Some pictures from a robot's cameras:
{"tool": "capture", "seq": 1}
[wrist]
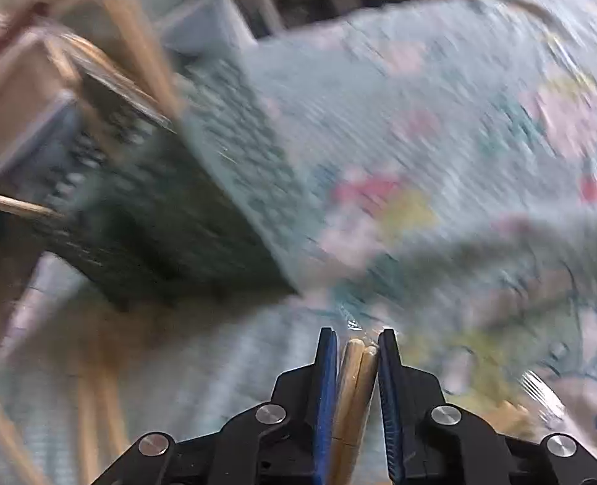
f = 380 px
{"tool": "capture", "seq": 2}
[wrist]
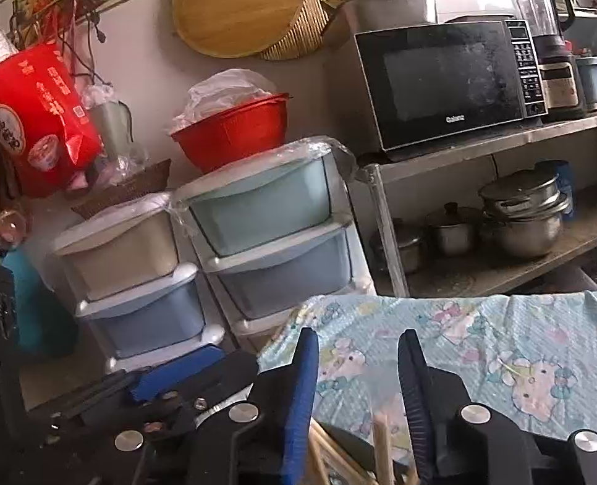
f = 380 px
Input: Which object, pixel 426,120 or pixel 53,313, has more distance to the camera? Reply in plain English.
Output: Given pixel 426,120 and pixel 53,313, the farther one from the lens is pixel 53,313.
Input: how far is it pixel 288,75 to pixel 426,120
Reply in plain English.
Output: As the crow flies, pixel 288,75 to pixel 426,120 is 46.4 cm.
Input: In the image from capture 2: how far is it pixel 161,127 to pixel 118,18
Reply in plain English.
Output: The direct distance between pixel 161,127 and pixel 118,18 works out to 39.2 cm.
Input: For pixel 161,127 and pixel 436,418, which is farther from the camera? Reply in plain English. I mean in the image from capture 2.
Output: Ranking pixel 161,127 and pixel 436,418 by depth, the farther comes out as pixel 161,127.
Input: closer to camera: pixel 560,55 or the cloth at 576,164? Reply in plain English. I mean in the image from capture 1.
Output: Between pixel 560,55 and the cloth at 576,164, the one more in the foreground is the cloth at 576,164.
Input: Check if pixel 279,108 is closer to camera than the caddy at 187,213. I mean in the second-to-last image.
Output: No
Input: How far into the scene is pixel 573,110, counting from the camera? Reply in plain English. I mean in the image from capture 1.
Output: The image puts pixel 573,110 at a depth of 20.2 cm.
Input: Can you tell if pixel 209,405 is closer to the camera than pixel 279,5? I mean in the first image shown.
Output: Yes
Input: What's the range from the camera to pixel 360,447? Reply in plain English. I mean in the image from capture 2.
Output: Measured from the camera, pixel 360,447 is 21.4 cm away.
